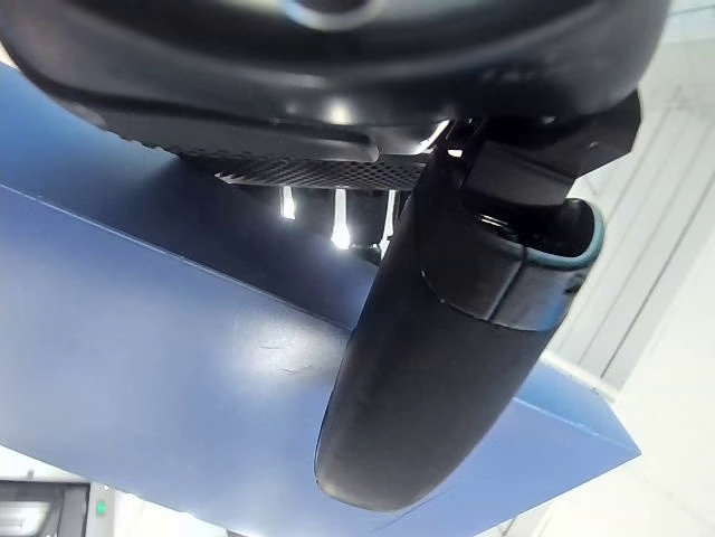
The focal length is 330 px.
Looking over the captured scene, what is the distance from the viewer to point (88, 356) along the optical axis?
11.6cm

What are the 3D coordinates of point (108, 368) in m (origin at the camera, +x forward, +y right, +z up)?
(0.120, -0.093, -0.030)

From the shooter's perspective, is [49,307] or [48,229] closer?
[48,229]

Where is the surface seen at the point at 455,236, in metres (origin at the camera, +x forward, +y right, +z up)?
(0.048, 0.012, 0.007)

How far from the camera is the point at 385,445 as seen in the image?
67 mm

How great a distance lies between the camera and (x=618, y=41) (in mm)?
39

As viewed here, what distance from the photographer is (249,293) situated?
0.288ft

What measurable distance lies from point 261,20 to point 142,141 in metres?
0.032

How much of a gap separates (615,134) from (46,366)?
0.177 meters

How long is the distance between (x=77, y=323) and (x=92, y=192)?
0.049m

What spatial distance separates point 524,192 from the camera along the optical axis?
5.2cm

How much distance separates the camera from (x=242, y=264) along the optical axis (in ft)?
0.292

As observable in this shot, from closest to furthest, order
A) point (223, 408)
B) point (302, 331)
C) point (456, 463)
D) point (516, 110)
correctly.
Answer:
point (516, 110) → point (456, 463) → point (302, 331) → point (223, 408)

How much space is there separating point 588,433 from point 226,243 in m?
0.148

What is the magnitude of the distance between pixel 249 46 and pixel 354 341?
4.8 centimetres

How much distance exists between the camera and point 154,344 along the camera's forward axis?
108mm

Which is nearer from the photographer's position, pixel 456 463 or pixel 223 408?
pixel 456 463

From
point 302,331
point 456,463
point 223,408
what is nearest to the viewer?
point 456,463

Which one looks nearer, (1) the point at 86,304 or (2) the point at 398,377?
(2) the point at 398,377

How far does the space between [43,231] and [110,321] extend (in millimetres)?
34

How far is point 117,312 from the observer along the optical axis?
0.100 metres

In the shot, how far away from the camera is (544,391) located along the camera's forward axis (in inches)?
5.03

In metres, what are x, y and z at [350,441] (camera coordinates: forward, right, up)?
(0.068, -0.004, -0.032)
